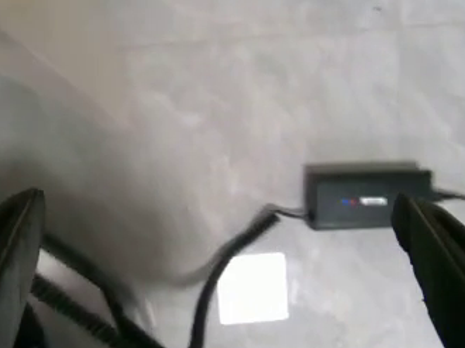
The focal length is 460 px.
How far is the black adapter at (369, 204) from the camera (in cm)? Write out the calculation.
Physical size ≈ 11.3 cm
Edges: (367, 164), (371, 227)
Size in pixels = √((371 - 367)² + (227 - 164)²) = 63 px
Distance from the camera = focal length · physical size / size in pixels = 460 · 11.3 / 63 = 82.5 cm
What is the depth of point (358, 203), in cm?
78.2
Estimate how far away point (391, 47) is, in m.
0.783
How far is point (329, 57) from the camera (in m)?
0.781
